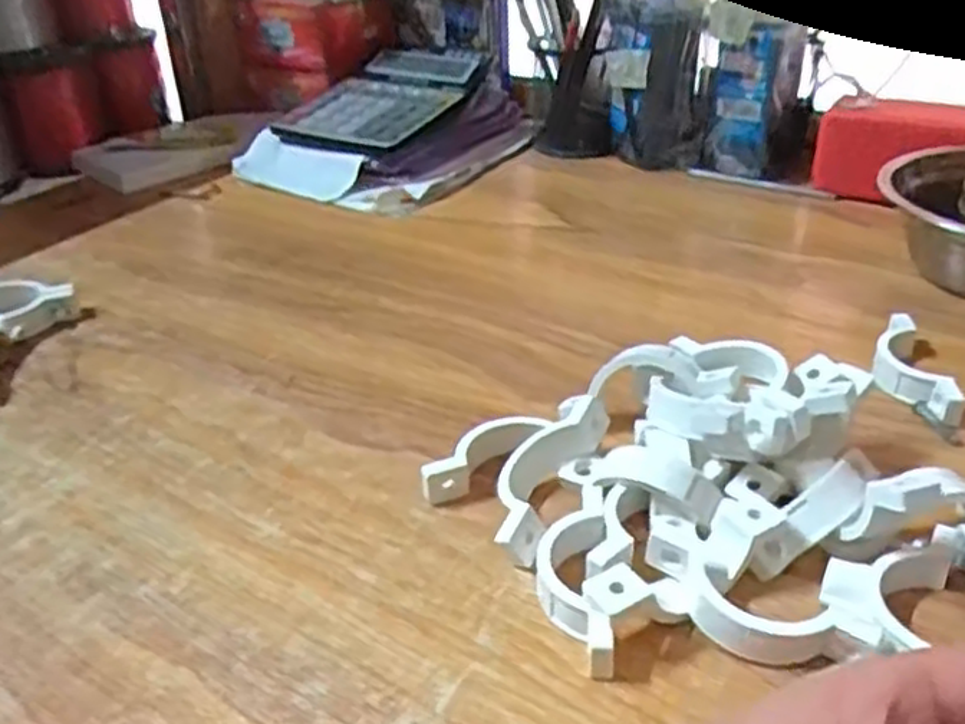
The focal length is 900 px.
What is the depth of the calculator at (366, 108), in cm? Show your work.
Endpoints: (270, 127), (488, 60)
Real size ≈ 20.9 cm
Size in pixels = √((488 - 270)² + (127 - 60)²) = 228 px
Depth = focal length · real size / size in pixels = 900 · 20.9 / 228 = 82.5 cm
